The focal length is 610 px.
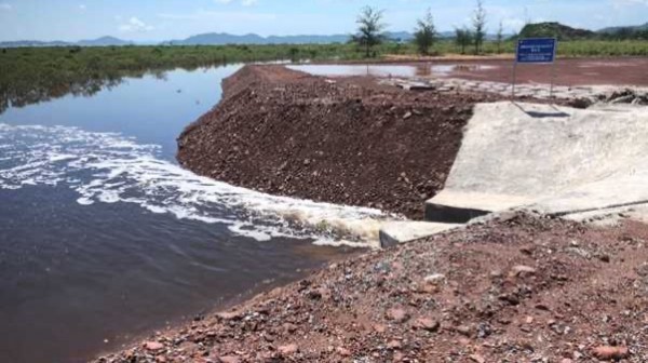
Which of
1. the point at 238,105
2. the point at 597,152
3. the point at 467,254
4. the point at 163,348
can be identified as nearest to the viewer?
the point at 163,348

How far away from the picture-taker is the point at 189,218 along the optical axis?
559 inches

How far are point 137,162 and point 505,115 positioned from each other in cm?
1187

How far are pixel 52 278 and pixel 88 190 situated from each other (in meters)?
6.43

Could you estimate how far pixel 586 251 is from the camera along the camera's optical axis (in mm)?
7918

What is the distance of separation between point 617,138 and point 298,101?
9.70 metres

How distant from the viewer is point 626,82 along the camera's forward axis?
81.7 ft

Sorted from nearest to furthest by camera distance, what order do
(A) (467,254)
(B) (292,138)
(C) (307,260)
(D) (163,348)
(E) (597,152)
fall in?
(D) (163,348), (A) (467,254), (C) (307,260), (E) (597,152), (B) (292,138)

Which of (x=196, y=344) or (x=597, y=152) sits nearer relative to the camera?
(x=196, y=344)

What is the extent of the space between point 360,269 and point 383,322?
6.01 ft

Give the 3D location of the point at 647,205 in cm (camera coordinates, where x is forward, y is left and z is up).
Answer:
(984, -522, -39)

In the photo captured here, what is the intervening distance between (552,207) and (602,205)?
0.85 metres

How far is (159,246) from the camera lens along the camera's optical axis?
12258 millimetres

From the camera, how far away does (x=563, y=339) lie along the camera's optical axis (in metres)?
5.96

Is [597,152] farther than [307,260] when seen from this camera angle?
Yes

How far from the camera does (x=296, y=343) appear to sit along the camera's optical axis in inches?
251

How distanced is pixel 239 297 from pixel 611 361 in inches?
226

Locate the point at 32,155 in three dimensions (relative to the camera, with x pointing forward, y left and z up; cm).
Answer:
(2144, 1024, 93)

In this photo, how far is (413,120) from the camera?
1680cm

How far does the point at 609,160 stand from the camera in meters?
13.6

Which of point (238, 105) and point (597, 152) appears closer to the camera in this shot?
point (597, 152)

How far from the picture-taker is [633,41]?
78875 millimetres

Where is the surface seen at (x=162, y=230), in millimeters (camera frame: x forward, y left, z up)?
(13320, 3531, -1075)
